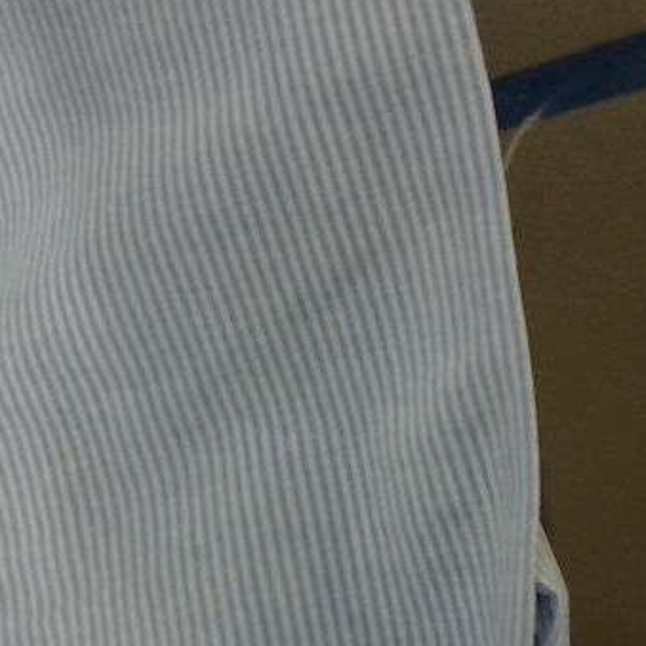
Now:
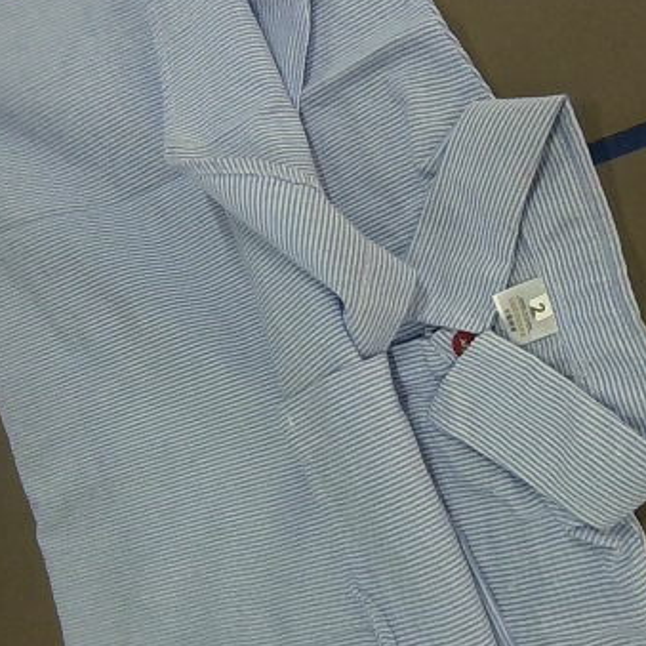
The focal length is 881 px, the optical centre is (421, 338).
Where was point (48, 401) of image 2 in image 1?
out of view
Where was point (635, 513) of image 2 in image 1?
out of view
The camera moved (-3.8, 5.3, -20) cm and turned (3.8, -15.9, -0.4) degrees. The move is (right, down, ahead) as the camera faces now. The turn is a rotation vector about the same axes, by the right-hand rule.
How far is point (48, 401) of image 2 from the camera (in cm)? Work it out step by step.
Same point in image 1: out of view, so can't triangulate
Depth ≈ 53.7 cm
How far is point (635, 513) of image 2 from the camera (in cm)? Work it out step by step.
Same point in image 1: out of view, so can't triangulate
Depth ≈ 37.2 cm
